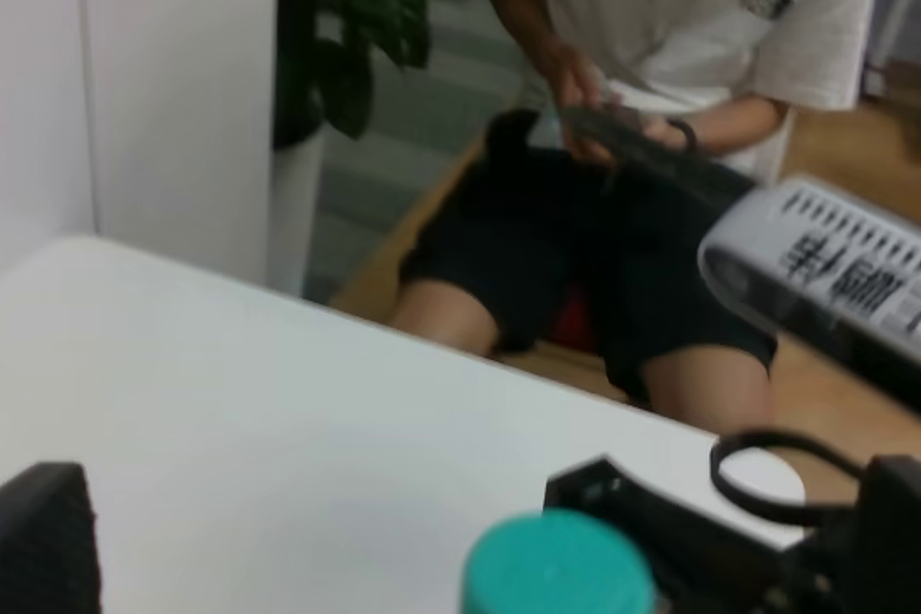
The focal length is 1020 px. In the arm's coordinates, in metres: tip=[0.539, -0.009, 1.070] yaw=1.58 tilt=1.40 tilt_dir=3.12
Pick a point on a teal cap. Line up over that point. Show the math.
Teal cap: pixel (555, 601)
Going straight down, the gripper lands: below the picture
Gap right in the picture ≈ 0.015 m
Gap up in the picture ≈ 0.009 m
Picture right, in the arm's axes = (cos(yaw), sin(yaw)) = (cos(1.58), sin(1.58)) = (-0.009, 1.000)
Picture up, in the arm's axes = (-sin(yaw), cos(yaw)) = (-1.000, -0.009)
Move = gap right × picture right + gap up × picture up = 0.015 × (-0.009, 1.000) + 0.009 × (-1.000, -0.009) = (-0.009, 0.015) m
Goal = tip + move = (0.539, -0.009) + (-0.009, 0.015) = (0.530, 0.006) m
Distance to move = √((-0.009)² + 0.015²) = 0.017 m
Already lined up (within 0.02 m)? 0.017 < 0.02, so yes
